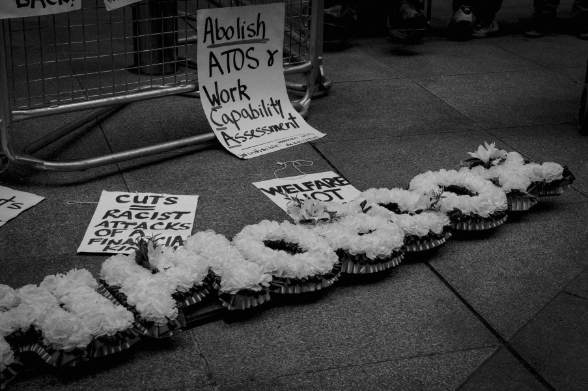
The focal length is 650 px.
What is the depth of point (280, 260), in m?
2.273
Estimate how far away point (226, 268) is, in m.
2.129
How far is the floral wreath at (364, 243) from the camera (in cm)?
236.9
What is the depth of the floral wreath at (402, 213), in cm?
258.2
